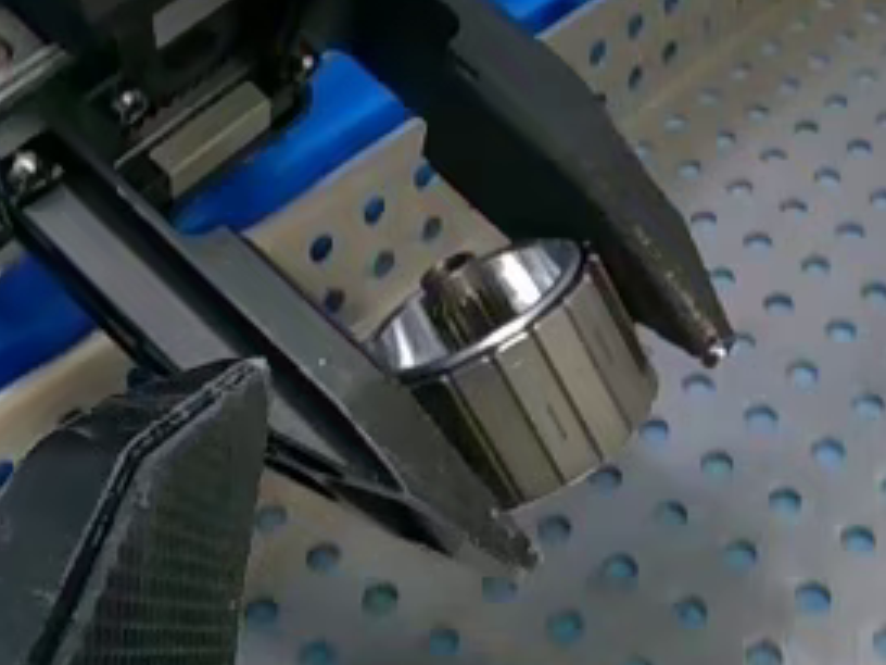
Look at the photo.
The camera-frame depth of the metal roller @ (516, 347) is 15cm.
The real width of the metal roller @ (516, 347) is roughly 3cm.
